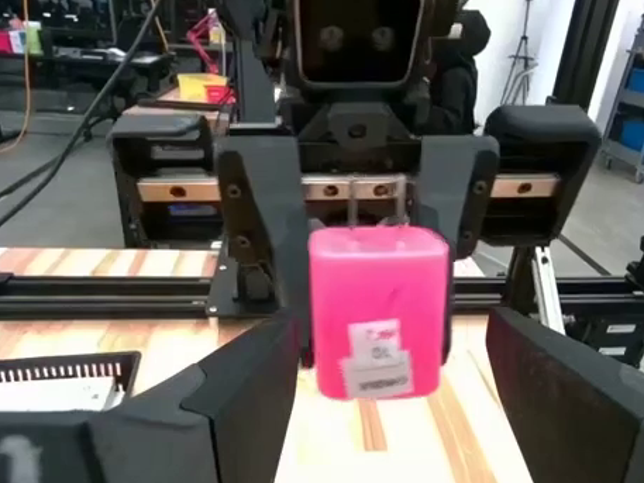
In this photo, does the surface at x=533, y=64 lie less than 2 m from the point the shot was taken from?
No

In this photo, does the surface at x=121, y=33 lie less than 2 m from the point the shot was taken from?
No

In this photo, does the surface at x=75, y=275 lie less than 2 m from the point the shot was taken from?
Yes

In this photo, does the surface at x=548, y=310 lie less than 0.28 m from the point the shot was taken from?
No

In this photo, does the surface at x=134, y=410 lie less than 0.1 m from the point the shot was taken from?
Yes

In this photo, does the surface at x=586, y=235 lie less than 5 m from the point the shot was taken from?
Yes

